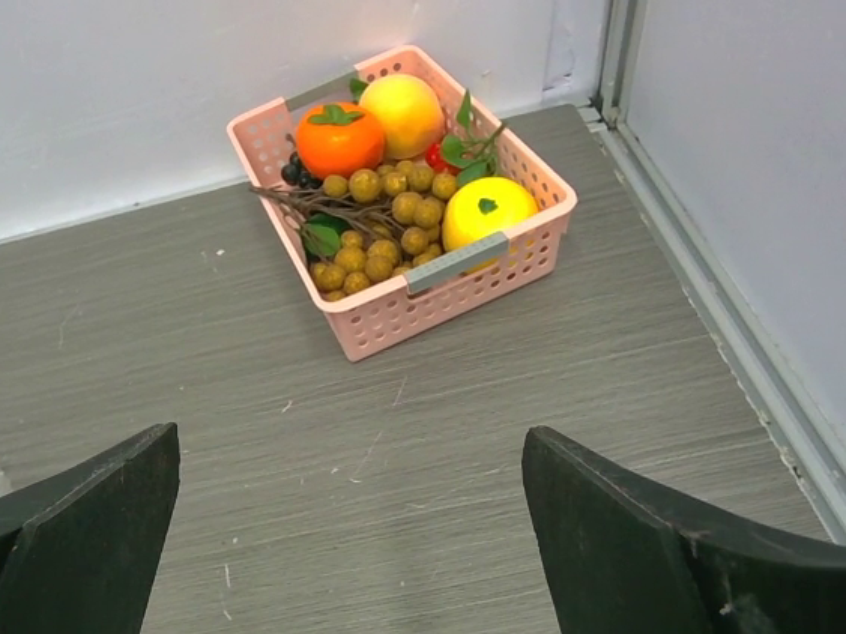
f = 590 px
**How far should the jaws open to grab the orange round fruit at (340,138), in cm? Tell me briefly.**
Width-wise, the orange round fruit at (340,138) comes in at 7.9 centimetres.

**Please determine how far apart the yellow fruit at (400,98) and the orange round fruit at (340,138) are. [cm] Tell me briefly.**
The yellow fruit at (400,98) and the orange round fruit at (340,138) are 7.9 centimetres apart.

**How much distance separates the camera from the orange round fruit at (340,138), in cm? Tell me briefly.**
The orange round fruit at (340,138) lies at roughly 51.3 centimetres from the camera.

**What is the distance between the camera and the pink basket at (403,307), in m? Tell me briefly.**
The distance from the camera to the pink basket at (403,307) is 0.449 metres.

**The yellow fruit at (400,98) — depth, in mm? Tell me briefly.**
The yellow fruit at (400,98) has a depth from the camera of 542 millimetres.

